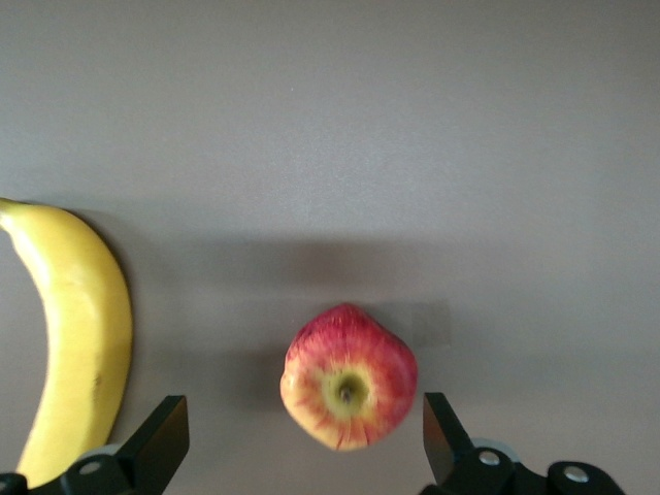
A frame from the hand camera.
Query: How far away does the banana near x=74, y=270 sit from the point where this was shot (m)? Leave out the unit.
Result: 0.218
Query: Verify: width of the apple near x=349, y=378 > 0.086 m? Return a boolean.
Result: False
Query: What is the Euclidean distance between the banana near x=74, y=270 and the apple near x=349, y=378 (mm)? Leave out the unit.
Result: 160
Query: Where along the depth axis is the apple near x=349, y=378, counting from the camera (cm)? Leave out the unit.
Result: 19.7
